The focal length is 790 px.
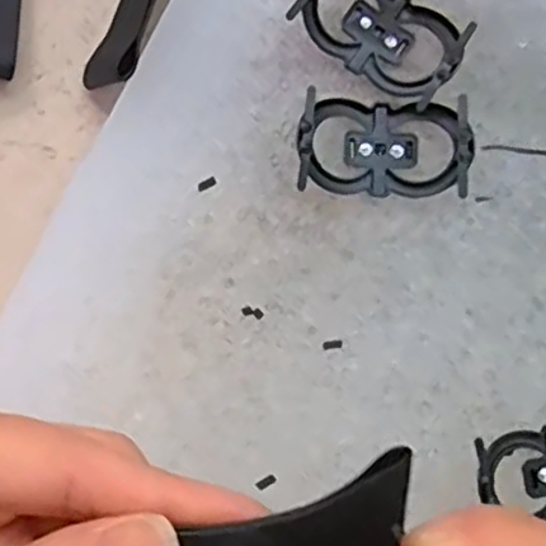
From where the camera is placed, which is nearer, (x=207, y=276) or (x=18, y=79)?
(x=207, y=276)

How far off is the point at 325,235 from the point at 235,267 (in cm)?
2.7

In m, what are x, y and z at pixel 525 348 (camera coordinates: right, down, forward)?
(0.071, 0.021, 0.224)

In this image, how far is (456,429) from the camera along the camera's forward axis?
0.722ft

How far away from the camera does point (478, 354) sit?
22.3 cm

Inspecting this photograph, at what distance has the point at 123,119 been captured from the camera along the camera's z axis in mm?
227

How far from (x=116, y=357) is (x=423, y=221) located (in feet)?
0.31

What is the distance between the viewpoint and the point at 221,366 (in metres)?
0.22

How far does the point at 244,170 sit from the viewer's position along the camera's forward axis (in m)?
0.23

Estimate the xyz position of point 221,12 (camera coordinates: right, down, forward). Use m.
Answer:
(-0.015, -0.077, 0.233)

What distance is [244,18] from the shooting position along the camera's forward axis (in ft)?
0.76

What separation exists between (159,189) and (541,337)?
0.12 meters

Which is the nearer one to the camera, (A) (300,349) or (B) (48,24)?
(A) (300,349)

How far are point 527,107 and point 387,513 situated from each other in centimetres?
12.9

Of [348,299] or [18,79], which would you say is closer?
[348,299]

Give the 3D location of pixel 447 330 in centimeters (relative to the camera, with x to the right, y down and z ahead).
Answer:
(4.9, 1.6, 22.3)

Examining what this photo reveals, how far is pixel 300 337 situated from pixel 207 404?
0.106ft

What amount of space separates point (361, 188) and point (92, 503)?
0.12m

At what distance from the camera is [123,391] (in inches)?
8.61

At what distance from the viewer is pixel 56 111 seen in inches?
9.80

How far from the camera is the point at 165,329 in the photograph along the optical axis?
22.1 cm
